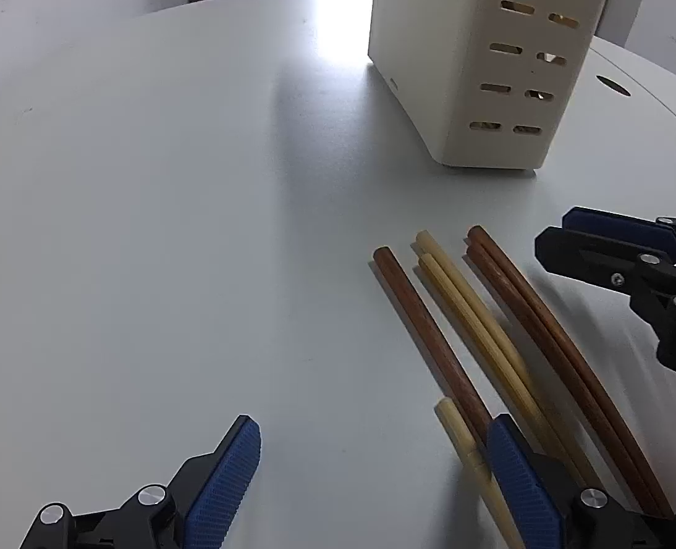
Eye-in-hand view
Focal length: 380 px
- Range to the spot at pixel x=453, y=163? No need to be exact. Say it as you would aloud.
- nineteen centimetres
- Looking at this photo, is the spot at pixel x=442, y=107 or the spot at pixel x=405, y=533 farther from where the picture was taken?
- the spot at pixel x=442, y=107
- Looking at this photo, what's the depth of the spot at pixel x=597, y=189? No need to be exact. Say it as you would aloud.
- twenty-one centimetres
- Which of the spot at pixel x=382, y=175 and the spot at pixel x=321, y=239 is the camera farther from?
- the spot at pixel x=382, y=175
